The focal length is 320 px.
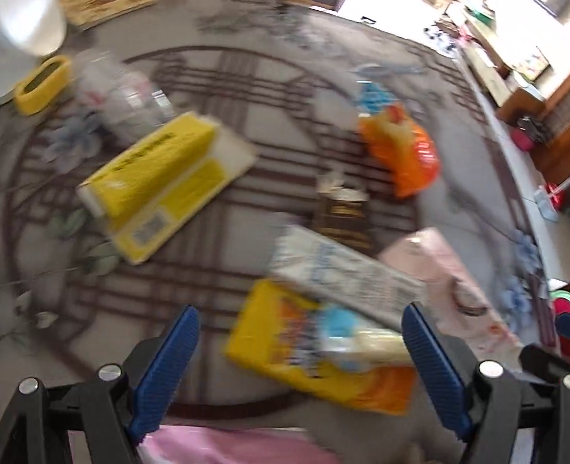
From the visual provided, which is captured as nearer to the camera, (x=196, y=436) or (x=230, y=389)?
(x=196, y=436)

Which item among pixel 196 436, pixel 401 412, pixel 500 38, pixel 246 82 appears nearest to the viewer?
pixel 196 436

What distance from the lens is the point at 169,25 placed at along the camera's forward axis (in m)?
0.384

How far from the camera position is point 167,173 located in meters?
0.224

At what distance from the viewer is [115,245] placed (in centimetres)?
22.8

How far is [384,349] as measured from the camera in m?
0.177

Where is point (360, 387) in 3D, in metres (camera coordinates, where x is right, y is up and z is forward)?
(0.048, -0.103, 0.185)

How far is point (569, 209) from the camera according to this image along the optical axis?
5.688ft

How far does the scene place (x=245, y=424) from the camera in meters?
0.192

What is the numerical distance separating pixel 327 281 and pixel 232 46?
0.358 meters

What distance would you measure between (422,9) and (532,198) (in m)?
2.902

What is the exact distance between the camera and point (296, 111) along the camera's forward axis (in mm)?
344

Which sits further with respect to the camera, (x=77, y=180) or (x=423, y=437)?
(x=77, y=180)

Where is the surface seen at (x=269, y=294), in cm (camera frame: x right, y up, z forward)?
(-1.0, -4.0, 20.1)

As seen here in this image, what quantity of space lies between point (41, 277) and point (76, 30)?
1.341ft

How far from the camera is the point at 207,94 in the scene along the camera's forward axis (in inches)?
12.82

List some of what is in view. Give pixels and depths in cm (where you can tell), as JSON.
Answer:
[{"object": "patterned grey rug", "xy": [212, 106], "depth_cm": 31.9}, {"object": "white fan", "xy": [25, 17]}, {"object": "yellow container", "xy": [42, 85]}]

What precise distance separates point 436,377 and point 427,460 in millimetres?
204
